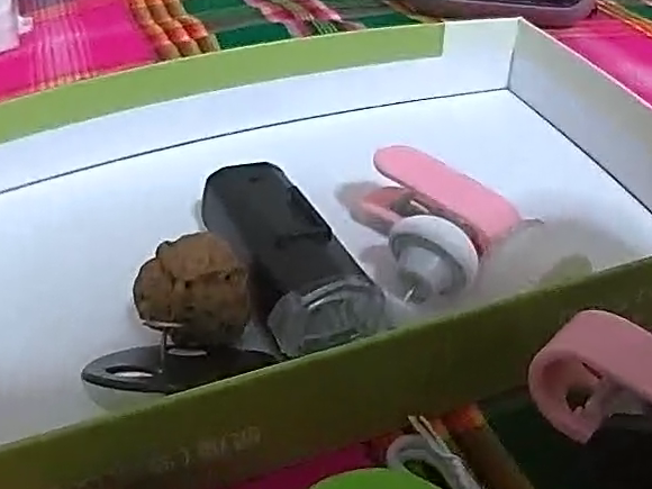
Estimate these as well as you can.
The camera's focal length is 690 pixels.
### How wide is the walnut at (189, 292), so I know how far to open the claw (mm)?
27 millimeters

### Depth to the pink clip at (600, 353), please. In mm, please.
131 millimeters

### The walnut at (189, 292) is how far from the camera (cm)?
15.3 centimeters

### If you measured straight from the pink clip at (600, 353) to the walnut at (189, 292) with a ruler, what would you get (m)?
0.090 meters

